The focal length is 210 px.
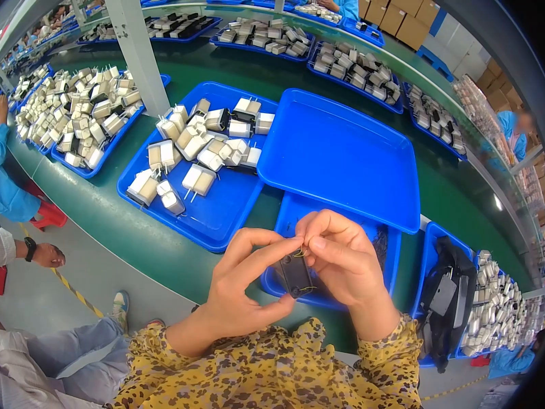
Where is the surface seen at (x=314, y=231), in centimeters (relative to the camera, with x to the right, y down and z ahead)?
(3.9, 2.5, 19.2)

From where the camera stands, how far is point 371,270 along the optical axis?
0.17m

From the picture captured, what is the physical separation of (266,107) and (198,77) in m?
0.39

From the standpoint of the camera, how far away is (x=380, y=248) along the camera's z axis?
1.203 feet

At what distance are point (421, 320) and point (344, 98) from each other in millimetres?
659

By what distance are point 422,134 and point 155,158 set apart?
0.84m

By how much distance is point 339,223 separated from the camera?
206 mm

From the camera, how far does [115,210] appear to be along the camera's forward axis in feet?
1.04

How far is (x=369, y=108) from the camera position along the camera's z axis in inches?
23.41

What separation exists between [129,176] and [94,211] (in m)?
0.11

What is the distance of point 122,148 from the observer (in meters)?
0.37

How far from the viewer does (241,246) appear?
190 mm

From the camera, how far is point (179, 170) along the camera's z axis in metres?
0.35

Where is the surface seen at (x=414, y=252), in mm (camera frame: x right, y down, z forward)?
(322, 105, 382)

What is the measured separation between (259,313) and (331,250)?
0.300ft

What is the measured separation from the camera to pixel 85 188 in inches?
12.41

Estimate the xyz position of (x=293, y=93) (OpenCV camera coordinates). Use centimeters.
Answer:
(4.8, -23.2, 39.4)

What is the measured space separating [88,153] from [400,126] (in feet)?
2.98
